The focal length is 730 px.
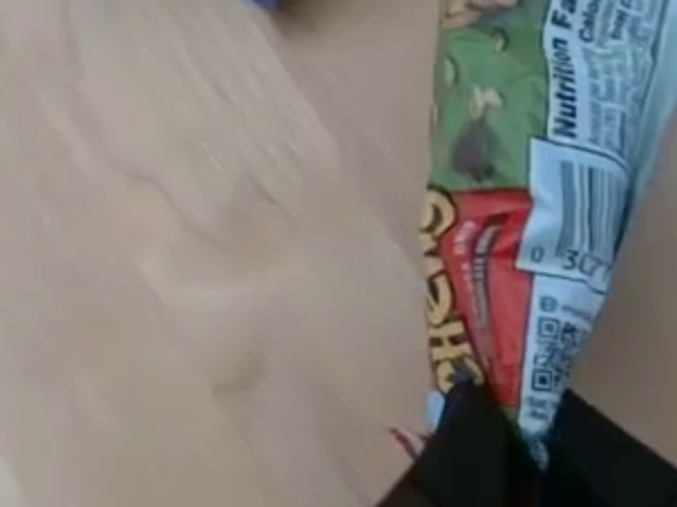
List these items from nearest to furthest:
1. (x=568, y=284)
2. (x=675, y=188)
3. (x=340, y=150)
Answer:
(x=568, y=284) < (x=675, y=188) < (x=340, y=150)

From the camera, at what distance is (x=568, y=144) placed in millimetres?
92

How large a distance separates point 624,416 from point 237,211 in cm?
8.3

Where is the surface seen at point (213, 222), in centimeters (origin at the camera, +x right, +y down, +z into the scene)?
(-2.4, -0.6, 14.9)

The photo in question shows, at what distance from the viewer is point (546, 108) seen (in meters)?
0.09

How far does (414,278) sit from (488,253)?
0.04 meters

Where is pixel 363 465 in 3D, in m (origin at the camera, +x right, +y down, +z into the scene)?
(0.005, 0.040, 0.136)

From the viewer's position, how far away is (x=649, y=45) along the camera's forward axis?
96 mm

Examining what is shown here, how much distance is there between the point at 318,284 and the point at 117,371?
1.82 inches

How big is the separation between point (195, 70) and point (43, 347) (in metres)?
0.07

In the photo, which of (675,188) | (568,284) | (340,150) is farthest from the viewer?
(340,150)

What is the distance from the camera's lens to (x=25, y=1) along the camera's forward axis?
0.549 feet

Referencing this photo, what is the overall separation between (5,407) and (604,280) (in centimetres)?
12.8

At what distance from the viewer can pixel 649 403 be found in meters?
0.12

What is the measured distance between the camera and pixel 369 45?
0.14 meters

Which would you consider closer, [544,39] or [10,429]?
[544,39]

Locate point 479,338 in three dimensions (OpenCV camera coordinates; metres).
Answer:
(0.018, 0.011, 0.092)

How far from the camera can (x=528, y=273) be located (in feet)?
0.30

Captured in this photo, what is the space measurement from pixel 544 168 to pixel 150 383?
0.311 feet

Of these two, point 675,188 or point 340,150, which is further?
point 340,150

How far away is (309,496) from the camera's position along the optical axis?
139mm

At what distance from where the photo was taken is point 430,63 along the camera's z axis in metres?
0.14
